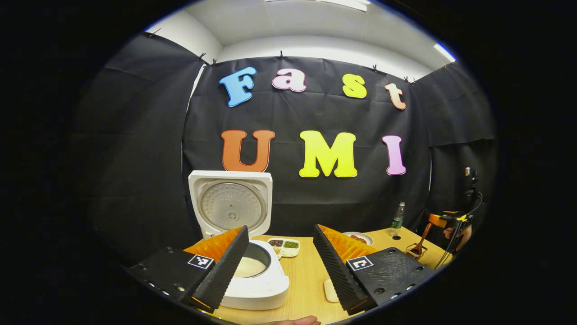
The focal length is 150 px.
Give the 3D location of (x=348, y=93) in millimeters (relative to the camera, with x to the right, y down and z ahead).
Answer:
(413, -550, 812)

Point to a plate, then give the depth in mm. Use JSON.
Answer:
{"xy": [359, 234], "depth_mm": 591}

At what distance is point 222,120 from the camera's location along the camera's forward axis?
2.574 feet

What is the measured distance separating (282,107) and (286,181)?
49.7cm

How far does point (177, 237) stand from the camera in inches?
21.64

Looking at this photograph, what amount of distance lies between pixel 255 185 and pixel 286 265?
37.5 centimetres

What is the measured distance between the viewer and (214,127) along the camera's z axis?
2.534 ft

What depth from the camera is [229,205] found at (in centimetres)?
35.4

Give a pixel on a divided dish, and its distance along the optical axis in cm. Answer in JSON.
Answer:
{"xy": [284, 247], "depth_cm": 53.5}

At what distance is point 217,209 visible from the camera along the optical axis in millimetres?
348

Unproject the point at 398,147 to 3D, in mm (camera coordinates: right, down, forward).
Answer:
(763, -130, 769)

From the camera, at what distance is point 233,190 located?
1.138 ft

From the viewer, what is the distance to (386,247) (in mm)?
447

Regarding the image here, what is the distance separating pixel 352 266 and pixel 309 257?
1.775 ft

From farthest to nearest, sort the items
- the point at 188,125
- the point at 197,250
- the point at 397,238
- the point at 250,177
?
the point at 188,125
the point at 397,238
the point at 250,177
the point at 197,250

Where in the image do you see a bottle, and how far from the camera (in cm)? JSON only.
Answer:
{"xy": [397, 220], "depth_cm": 53.0}

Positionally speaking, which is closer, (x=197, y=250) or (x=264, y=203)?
(x=197, y=250)

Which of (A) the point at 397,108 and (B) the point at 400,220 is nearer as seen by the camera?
(B) the point at 400,220

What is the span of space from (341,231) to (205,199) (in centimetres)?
77.8

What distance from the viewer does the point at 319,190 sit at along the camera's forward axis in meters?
0.778

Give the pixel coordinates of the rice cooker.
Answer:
(252,280)

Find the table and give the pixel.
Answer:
[306,276]
